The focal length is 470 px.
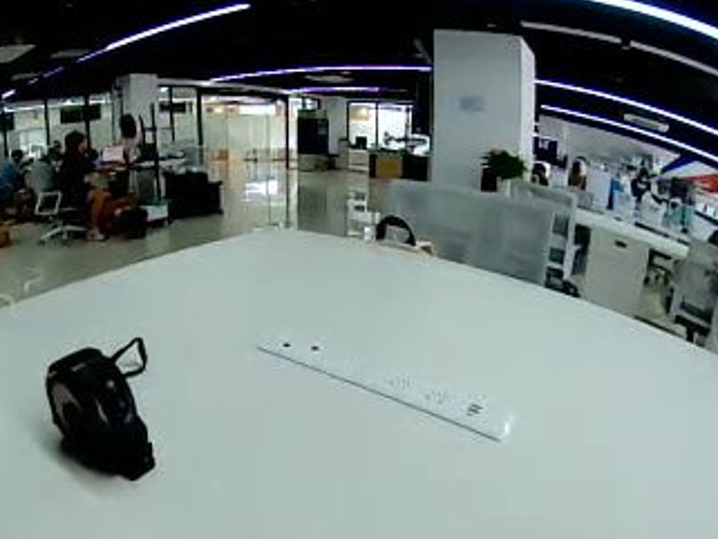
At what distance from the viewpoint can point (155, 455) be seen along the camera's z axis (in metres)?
0.331

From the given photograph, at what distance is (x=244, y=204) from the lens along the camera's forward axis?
5.343 meters

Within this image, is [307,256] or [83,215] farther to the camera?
[83,215]

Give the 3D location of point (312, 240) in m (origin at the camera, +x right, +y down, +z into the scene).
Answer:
(-0.108, -0.069, 1.119)

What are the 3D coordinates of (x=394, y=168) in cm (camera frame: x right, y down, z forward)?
(48.2, -125.1, 581.4)

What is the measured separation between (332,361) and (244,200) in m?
5.169

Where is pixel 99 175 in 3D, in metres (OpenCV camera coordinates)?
(-2.588, -1.110, 4.367)

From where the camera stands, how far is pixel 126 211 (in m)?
4.144

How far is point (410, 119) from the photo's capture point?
5726 mm

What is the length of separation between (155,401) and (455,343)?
1.260ft

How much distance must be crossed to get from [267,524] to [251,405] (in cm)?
15.3

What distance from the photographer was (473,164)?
16.329 ft

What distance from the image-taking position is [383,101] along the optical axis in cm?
583.7

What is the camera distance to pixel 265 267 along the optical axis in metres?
0.873

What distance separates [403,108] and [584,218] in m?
3.328

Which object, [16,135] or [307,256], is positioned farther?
[16,135]

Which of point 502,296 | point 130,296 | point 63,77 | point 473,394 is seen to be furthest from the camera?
point 63,77

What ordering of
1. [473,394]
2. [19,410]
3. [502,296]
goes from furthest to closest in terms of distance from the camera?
[502,296] → [473,394] → [19,410]

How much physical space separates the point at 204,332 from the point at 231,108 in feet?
19.246

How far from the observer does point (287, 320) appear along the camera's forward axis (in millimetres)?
626

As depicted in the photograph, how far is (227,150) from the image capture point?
5648 mm

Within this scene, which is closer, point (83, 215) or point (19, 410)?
point (19, 410)

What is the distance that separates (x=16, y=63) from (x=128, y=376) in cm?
625.0
